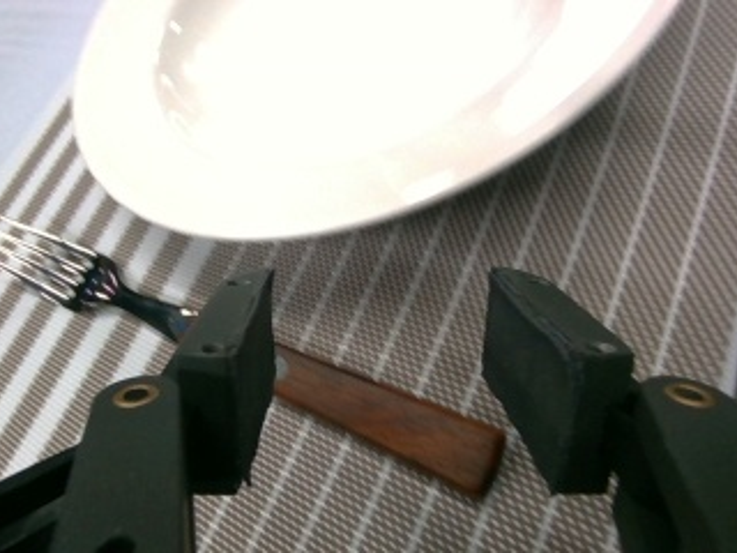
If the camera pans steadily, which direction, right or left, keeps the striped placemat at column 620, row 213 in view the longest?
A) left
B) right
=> B) right
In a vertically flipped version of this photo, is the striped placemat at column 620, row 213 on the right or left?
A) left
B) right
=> B) right
